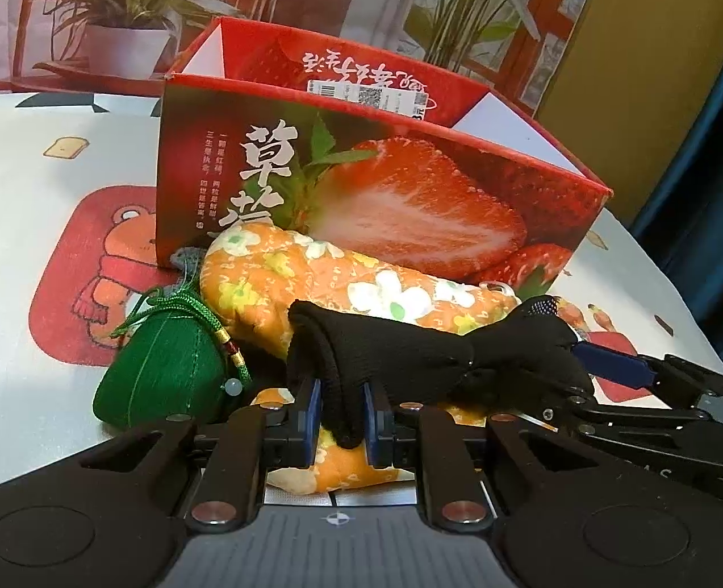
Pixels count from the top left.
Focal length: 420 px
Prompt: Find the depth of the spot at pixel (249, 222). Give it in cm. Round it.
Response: Maybe 23 centimetres.

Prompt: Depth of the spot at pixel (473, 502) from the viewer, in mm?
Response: Its depth is about 63 millimetres.

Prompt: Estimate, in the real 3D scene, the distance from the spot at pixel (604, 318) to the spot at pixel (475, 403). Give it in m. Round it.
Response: About 0.26 metres, straight-line.

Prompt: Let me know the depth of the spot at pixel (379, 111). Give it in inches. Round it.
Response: It's 8 inches away.

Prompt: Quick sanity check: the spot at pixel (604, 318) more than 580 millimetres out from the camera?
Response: No.

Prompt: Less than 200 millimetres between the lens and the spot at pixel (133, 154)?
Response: No.

